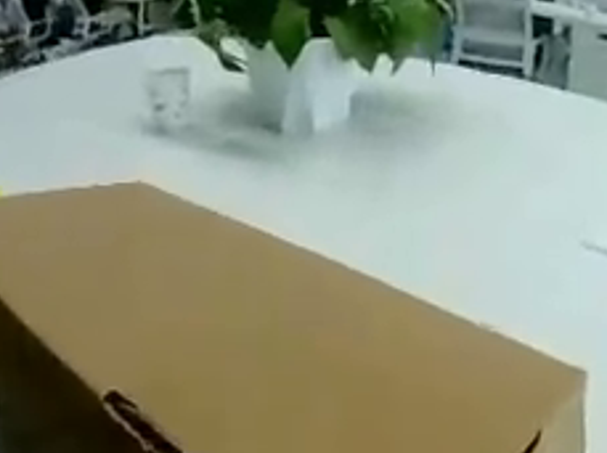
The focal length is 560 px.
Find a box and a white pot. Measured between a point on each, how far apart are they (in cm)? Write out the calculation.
Box: at (247, 403), depth ≈ 12.6 cm
White pot: at (306, 96), depth ≈ 69.4 cm
Gap in the image plane ≈ 27.5 cm
Depth gap = 69.4 - 12.6 = 56.8 cm
Distance = √(gap in the image plane² + depth gap²) = √(27.5² + 56.8²) = 63.1 cm
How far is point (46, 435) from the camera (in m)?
0.154
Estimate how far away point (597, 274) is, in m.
0.417
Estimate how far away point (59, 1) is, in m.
4.980
